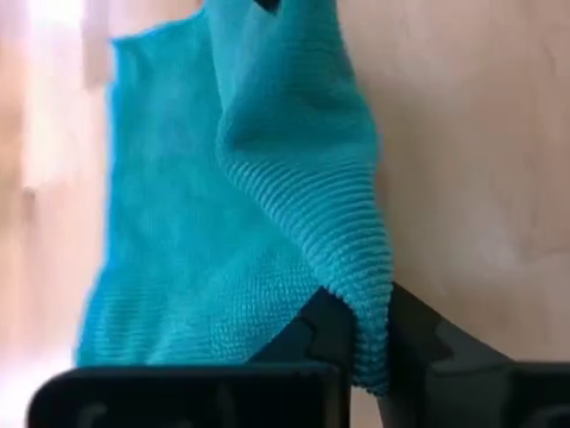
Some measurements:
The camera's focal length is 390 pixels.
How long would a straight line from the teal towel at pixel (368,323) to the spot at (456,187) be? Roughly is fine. Straight line: 7 cm.
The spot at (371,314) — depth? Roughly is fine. 8 cm.
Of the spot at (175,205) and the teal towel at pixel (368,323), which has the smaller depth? Going with the teal towel at pixel (368,323).
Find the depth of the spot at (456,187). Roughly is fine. The spot at (456,187) sits about 12 cm away.
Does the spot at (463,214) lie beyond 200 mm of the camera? No.
